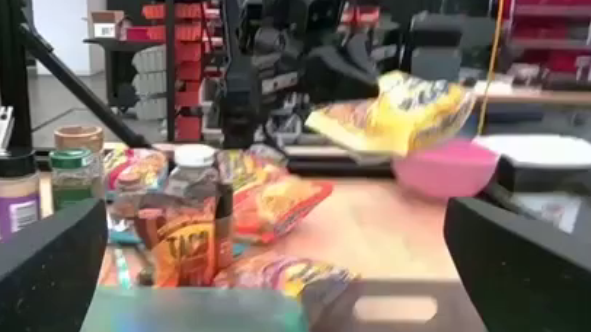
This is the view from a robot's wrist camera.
true distance pixel [502, 99] to the bag @ [401, 109] (centimetres)	211.5
pixel [485, 58]–pixel [83, 152] distance (centimetres)	254.1
distance between pixel [32, 259] and pixel [181, 246] (centimetres)	31.3
depth of the bag @ [401, 109] (centimetres)	39.6
pixel [485, 58] distance from viewpoint (centimetres)	263.9
